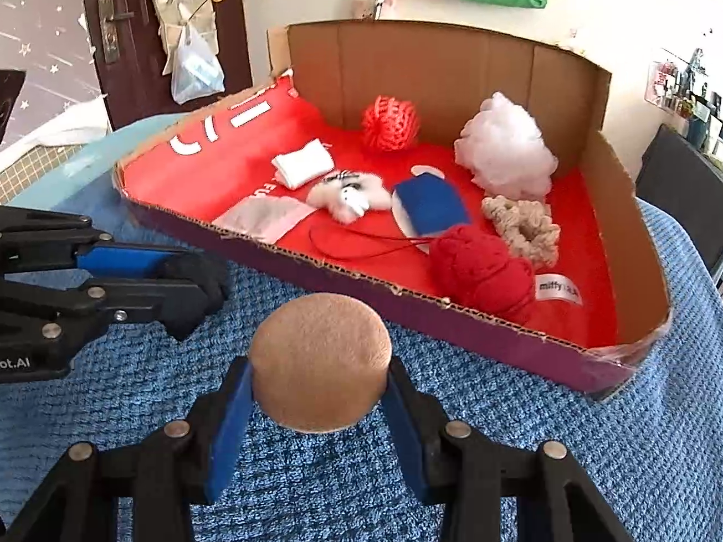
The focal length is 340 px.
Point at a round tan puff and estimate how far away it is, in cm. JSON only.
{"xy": [320, 363], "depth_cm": 11.2}
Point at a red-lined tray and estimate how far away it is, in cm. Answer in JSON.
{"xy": [425, 308], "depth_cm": 14.0}
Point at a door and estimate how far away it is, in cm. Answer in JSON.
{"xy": [134, 66], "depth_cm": 93.1}
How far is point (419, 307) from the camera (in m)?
0.144
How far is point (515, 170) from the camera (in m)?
0.234
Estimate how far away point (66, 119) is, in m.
0.747
